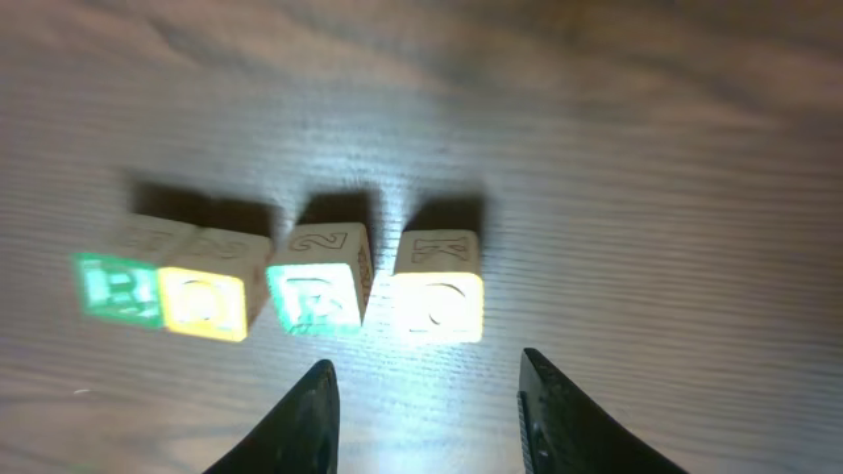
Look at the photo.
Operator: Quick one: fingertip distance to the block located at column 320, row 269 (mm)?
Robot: That's about 63 mm.
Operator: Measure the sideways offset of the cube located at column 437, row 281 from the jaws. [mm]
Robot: 7 mm to the right to line up with the cube located at column 437, row 281.
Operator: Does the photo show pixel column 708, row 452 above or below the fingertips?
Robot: Pixel column 708, row 452 appears below the fingertips in the photo.
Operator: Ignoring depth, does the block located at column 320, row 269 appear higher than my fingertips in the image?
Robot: Yes.
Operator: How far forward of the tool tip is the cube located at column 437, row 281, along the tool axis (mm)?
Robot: Looks like 52 mm.
